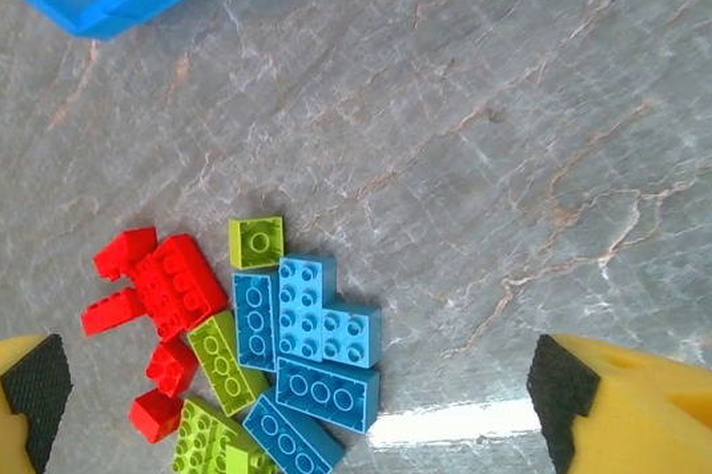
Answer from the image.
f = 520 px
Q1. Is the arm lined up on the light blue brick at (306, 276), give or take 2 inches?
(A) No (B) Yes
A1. (A) No

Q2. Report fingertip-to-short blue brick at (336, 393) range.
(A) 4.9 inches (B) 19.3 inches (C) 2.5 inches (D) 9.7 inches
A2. (D) 9.7 inches

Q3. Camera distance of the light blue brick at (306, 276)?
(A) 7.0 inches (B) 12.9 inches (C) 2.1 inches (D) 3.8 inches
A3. (B) 12.9 inches

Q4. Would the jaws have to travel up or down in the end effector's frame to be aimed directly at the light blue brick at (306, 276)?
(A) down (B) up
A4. (A) down

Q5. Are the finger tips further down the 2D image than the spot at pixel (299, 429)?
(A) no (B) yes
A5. (A) no

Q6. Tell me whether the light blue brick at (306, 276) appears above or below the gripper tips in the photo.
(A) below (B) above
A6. (B) above

